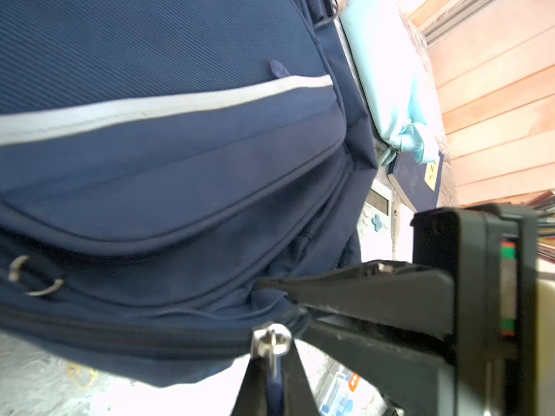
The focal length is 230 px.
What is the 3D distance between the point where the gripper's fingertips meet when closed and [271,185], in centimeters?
7.2

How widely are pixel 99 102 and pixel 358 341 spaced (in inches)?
5.12

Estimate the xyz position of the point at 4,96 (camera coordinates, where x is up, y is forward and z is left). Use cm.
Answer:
(3.2, 6.9, 8.2)

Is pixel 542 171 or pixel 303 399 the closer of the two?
pixel 303 399

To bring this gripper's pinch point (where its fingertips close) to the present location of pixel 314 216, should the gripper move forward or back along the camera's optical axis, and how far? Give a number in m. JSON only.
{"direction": "forward", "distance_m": 0.071}

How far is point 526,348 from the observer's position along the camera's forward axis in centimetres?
7.8

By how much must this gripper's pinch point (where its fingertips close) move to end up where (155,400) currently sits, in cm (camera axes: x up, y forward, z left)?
(-6.2, 5.3, 7.6)

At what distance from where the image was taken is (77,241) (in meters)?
0.071

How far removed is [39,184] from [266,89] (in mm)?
112

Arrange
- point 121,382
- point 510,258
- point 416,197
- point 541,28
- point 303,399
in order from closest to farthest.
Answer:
point 303,399 < point 510,258 < point 121,382 < point 416,197 < point 541,28

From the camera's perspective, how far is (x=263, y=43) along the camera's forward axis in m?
0.155

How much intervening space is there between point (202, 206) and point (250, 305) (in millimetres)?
51

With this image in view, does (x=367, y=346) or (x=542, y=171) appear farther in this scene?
(x=542, y=171)

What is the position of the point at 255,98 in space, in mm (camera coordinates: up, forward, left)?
(57, 131, 12)

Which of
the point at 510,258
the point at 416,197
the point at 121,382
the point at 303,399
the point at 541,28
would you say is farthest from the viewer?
the point at 541,28

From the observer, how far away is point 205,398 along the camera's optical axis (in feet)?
0.536

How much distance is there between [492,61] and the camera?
0.585 metres

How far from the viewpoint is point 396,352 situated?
88 mm

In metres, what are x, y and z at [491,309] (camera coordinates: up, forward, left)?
(-0.033, 0.081, -0.074)

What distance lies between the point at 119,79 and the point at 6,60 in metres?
0.030

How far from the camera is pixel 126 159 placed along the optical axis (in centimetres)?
8.4

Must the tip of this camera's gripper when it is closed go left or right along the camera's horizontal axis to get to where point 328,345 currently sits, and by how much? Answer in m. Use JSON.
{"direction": "right", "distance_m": 0.024}

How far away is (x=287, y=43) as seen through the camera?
0.172 m

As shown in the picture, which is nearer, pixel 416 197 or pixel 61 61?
pixel 61 61

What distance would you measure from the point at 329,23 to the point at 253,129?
18.0 centimetres

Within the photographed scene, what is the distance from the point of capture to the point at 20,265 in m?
0.071

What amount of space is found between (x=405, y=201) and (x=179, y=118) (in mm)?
394
